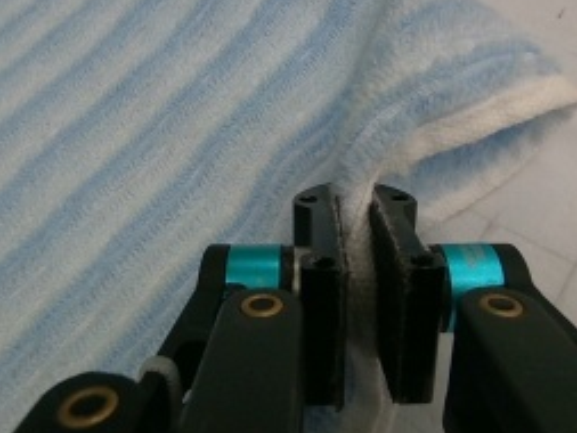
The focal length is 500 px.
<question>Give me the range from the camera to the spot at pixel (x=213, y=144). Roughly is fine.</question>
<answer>About 13 cm</answer>
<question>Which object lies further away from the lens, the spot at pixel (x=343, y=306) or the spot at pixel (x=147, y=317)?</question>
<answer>The spot at pixel (x=147, y=317)</answer>
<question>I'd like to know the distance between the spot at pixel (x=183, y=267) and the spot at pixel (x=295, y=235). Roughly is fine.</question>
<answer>About 3 cm</answer>
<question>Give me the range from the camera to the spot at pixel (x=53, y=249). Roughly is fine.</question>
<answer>About 13 cm</answer>
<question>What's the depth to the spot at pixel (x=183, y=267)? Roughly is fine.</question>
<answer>About 12 cm</answer>
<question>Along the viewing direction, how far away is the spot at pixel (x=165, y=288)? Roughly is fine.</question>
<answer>About 11 cm</answer>
